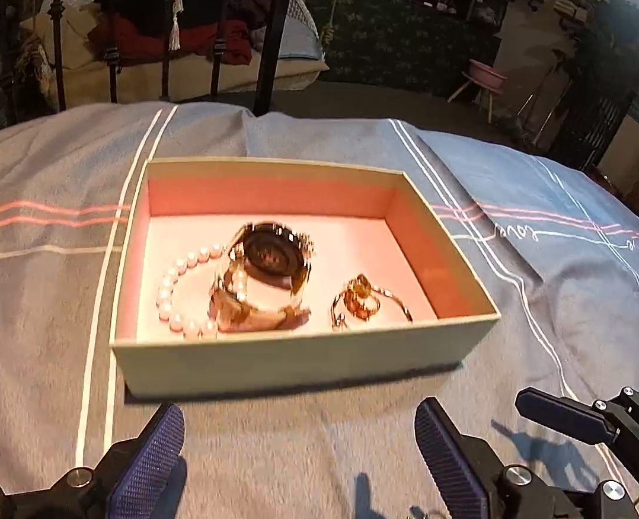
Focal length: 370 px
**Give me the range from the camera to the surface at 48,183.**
23.1 centimetres

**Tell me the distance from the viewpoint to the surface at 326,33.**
199.0 centimetres

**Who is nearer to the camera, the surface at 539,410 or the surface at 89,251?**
the surface at 539,410

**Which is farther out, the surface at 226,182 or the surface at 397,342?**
the surface at 226,182

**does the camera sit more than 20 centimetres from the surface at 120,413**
no

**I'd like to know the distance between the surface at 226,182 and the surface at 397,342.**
16.1 centimetres

